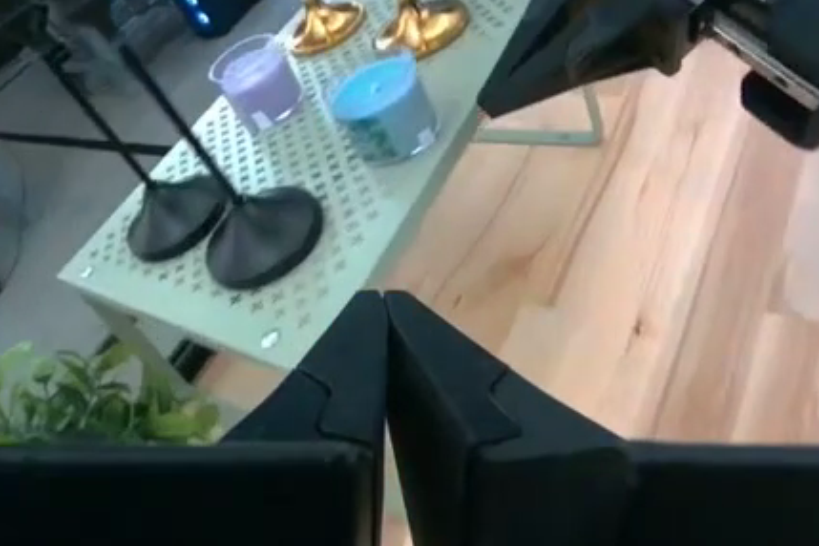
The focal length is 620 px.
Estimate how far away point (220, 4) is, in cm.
395.3
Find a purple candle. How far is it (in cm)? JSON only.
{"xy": [251, 73], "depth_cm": 41.2}
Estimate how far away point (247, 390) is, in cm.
48.0
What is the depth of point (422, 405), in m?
0.076
